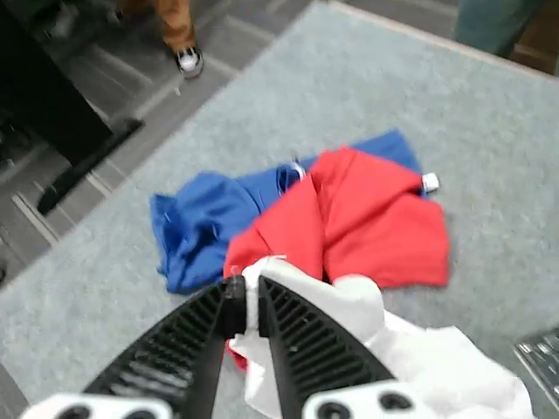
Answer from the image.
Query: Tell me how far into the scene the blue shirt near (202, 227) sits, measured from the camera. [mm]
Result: 409
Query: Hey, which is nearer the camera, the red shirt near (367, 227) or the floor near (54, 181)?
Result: red shirt
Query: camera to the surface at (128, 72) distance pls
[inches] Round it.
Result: 66
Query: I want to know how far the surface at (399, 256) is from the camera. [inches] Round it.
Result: 14
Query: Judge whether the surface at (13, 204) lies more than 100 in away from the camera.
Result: no
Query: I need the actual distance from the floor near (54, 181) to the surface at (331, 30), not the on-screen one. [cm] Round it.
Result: 124
